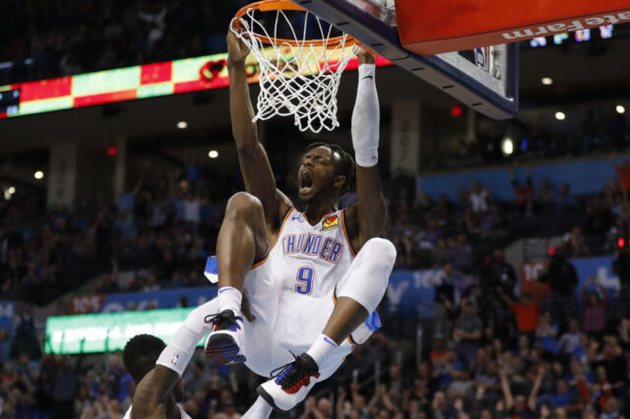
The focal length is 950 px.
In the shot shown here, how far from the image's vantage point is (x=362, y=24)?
4.80 metres

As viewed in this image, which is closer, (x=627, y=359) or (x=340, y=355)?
(x=340, y=355)

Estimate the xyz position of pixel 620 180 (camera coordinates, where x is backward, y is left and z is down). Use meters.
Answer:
(-14.99, -4.81, -0.46)

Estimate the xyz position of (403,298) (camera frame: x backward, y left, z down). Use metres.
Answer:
(-14.11, -1.31, 1.32)

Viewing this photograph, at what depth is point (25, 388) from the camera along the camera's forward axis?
15422 mm

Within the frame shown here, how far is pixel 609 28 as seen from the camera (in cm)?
1557

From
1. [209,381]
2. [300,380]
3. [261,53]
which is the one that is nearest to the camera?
[300,380]

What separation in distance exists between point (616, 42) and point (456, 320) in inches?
251

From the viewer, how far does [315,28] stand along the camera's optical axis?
10484 millimetres

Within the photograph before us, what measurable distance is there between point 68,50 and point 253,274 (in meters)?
16.4

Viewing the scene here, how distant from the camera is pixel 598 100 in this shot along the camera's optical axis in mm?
18312

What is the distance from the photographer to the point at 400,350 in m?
13.3

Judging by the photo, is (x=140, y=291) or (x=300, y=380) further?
(x=140, y=291)

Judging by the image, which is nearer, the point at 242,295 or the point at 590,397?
the point at 242,295

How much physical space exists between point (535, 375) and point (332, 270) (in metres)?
6.32

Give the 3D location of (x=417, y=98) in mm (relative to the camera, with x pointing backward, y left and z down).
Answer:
(-19875, -2147, -2312)

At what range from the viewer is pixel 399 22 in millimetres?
5020

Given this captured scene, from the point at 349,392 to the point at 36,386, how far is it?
5.42m

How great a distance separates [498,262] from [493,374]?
99.8 inches

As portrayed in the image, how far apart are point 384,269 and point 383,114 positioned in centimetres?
1574

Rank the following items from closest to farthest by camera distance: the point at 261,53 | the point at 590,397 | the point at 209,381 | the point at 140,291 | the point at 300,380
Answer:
the point at 300,380 → the point at 261,53 → the point at 590,397 → the point at 209,381 → the point at 140,291

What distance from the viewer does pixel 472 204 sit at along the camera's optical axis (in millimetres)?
16188

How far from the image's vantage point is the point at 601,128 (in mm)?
16828
